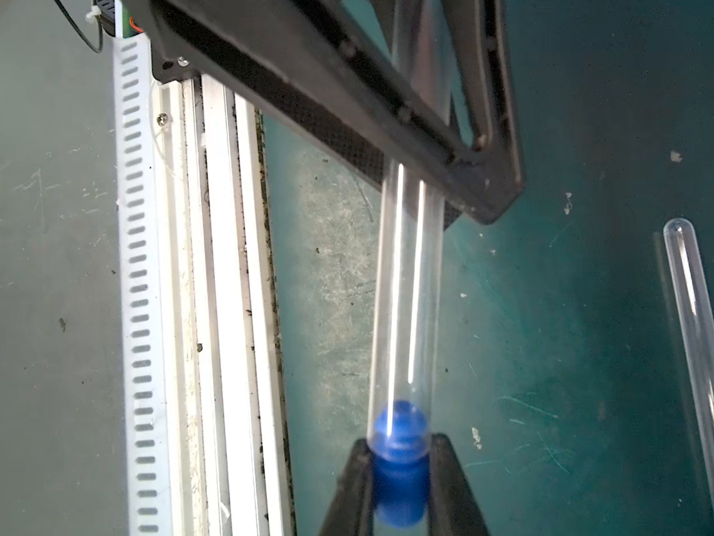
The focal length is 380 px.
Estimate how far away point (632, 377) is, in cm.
21.0
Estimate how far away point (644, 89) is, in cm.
22.4
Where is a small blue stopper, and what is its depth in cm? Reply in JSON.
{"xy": [397, 444], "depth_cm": 8.2}
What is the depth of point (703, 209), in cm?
21.0
